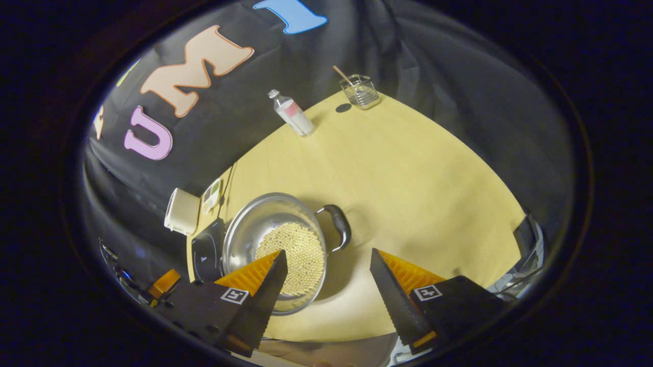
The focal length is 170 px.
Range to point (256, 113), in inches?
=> 19.9 in, roughly.
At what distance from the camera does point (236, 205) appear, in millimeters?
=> I'd estimate 505 mm.
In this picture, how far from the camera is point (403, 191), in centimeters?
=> Approximately 28.2 cm.
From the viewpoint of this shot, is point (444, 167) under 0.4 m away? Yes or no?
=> yes
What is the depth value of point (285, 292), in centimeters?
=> 26.9 cm, roughly.
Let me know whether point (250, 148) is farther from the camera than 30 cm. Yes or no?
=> yes
